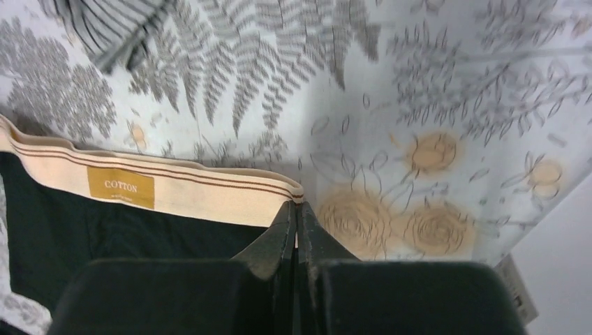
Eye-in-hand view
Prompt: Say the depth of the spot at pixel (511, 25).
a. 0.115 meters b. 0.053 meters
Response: a

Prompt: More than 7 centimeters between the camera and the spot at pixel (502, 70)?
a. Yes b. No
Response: a

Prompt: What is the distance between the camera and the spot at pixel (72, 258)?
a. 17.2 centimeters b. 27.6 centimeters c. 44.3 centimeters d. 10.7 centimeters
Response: b

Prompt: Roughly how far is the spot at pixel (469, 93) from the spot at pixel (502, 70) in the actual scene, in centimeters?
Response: 1.4 centimeters

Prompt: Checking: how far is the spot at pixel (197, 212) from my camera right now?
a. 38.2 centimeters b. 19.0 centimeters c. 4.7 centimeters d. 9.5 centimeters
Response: b

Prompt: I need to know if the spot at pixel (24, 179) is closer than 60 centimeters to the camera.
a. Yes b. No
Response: a

